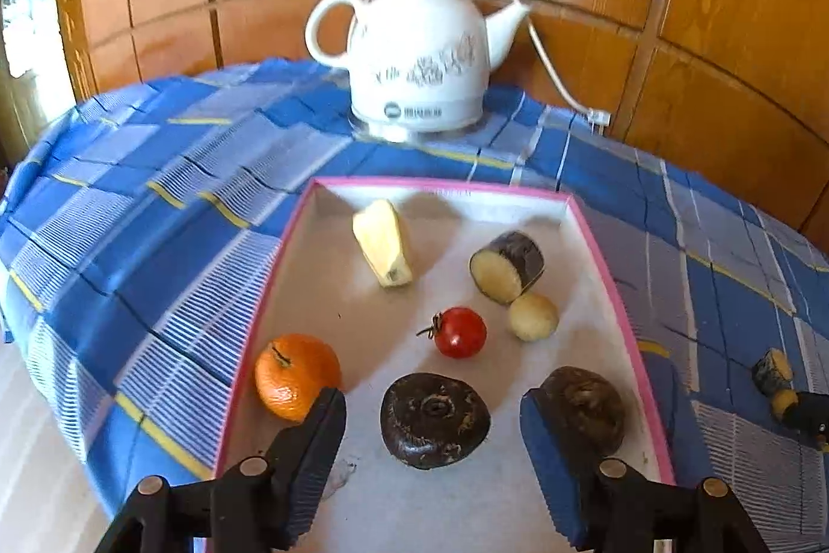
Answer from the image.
Input: What's your best estimate of how long the pale wedge is? Roughly is fine.
Output: 5 centimeters.
Input: How much is the width of the dark round fruit? Roughly is fine.
Output: 4 centimeters.
Input: What's the length of the vector from the white electric kettle at pixel x=420, y=70 to the red tomato at pixel x=461, y=333? Roughly is fine.
Output: 25 centimeters.
Input: How far is the white electric kettle from me, looking through this camera? Roughly is fine.
Output: 29 centimeters.
Input: How much is the width of the red tomato? Roughly is fine.
Output: 3 centimeters.
Input: Which is farther out, the pale wedge or the dark round fruit?
Output: The pale wedge.
Input: Given the pink-rimmed tray and the small yellow ball, return the one closer to the camera.
Output: The small yellow ball.
